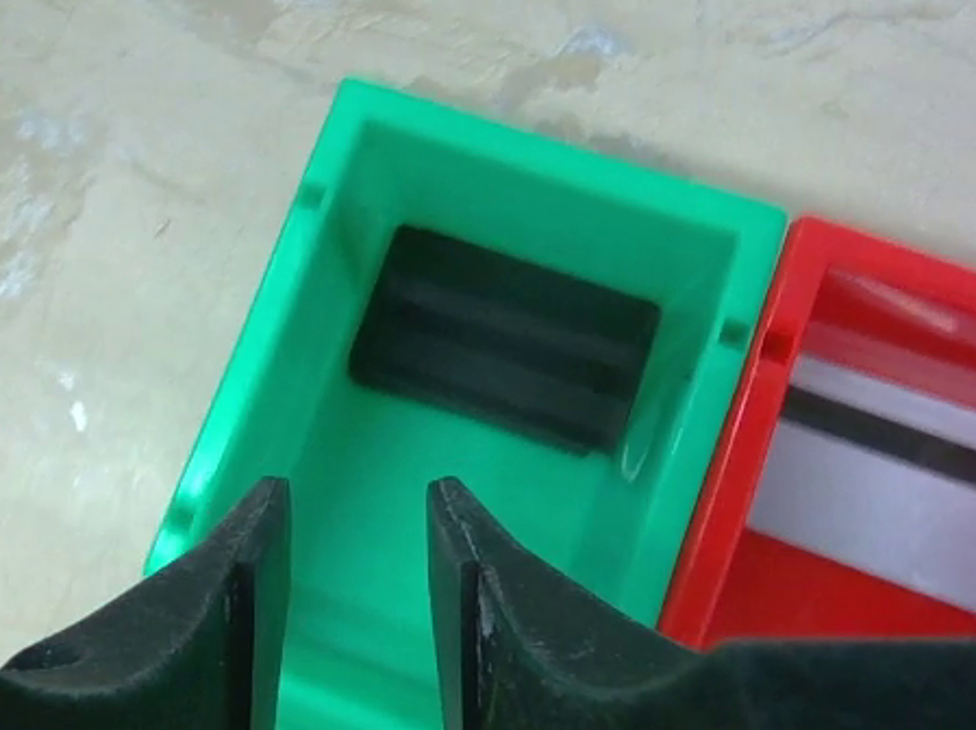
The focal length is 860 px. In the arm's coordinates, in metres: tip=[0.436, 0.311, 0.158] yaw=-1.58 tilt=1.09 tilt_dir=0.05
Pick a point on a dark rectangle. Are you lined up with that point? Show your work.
Dark rectangle: pixel (483, 333)
Going straight down, the gripper lands at: (405, 532)
Error right in the picture ~ 0.027 m
Error up in the picture ~ 0.065 m
Picture right, in the arm's axes = (cos(yaw), sin(yaw)) = (cos(-1.58), sin(-1.58)) = (-0.009, -1.000)
Picture up, in the arm's axes = (-sin(yaw), cos(yaw)) = (1.000, -0.009)
Move = error right * picture right + error up * picture up = 0.027 * (-0.009, -1.000) + 0.065 * (1.000, -0.009) = (0.065, -0.028) m
New position = tip + move = (0.436, 0.311) + (0.065, -0.028) = (0.501, 0.283) m
Length of the move = sqrt(0.065**2 + (-0.028)**2) = 0.071 m
Lined up (within 0.02 m)? 0.071 >= 0.02, so no
